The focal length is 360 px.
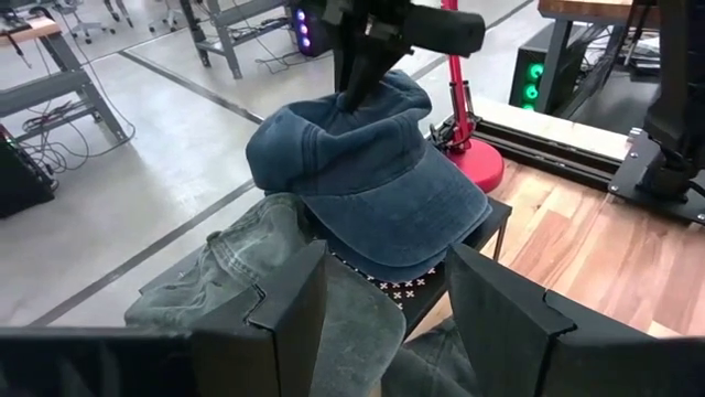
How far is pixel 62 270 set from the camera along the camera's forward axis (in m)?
1.713

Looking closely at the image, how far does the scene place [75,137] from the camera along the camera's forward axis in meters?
2.630

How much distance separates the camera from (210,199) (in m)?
1.975

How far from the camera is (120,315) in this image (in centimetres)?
148.9

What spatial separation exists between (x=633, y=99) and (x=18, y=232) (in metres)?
3.557

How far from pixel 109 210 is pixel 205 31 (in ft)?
7.562

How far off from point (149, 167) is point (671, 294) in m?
2.555

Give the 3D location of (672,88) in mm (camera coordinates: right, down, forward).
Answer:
(392, -139, 435)

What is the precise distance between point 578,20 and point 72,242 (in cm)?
254.2

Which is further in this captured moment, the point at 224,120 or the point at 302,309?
the point at 224,120

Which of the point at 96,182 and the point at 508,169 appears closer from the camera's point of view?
the point at 508,169

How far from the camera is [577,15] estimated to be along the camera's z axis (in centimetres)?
130.4

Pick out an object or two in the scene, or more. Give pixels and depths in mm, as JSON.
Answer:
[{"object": "blue cap", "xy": [364, 175], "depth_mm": 321}]

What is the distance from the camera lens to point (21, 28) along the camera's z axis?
1.939 m

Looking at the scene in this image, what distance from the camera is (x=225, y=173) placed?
7.023 feet

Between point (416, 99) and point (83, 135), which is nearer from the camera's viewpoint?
point (416, 99)

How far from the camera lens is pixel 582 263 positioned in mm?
492

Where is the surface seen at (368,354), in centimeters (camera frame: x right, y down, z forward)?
(1.0, 10.6, 24.8)
